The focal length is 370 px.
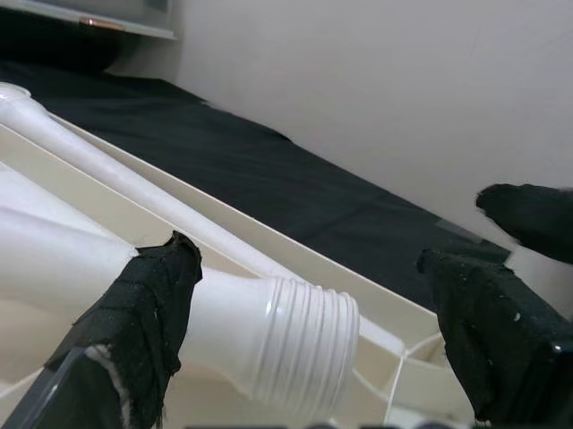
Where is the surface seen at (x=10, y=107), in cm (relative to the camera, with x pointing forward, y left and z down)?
(29.7, 23.2, -8.9)

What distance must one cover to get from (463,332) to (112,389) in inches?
2.86

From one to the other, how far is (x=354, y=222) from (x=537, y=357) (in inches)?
14.79

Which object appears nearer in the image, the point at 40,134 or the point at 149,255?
the point at 149,255

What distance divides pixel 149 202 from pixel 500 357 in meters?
0.224

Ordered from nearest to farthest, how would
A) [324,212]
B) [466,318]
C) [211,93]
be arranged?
[466,318], [324,212], [211,93]

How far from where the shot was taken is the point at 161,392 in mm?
77

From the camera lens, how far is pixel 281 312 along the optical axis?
133 mm

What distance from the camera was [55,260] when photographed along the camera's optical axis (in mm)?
128

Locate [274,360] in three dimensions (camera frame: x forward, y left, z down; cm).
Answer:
(13.1, 0.6, 5.2)

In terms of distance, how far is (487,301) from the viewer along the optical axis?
7.5 cm

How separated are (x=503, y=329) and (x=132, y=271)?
0.076 metres

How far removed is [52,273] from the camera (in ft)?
0.415

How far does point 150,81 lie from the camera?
802 millimetres

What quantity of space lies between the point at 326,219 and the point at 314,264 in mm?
186

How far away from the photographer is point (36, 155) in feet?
0.862

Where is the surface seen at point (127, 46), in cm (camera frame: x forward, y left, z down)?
(79.1, 36.0, -37.4)

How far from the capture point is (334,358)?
132 mm

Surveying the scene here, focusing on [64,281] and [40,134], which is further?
[40,134]

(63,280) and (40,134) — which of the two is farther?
(40,134)

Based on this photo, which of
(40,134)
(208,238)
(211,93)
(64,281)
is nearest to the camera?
(64,281)

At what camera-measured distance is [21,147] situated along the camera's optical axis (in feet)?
0.876

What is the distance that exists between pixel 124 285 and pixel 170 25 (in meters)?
0.875
